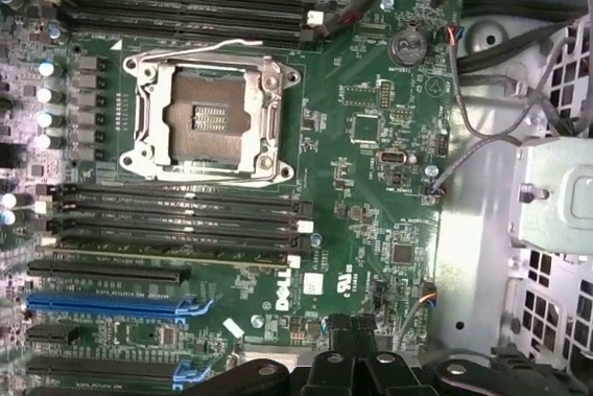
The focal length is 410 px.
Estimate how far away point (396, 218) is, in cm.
25.2
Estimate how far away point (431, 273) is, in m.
0.256
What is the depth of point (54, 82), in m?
0.237
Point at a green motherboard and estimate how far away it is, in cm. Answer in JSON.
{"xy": [355, 158], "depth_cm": 24.8}
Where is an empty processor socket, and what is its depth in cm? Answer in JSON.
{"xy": [210, 117], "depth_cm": 24.2}
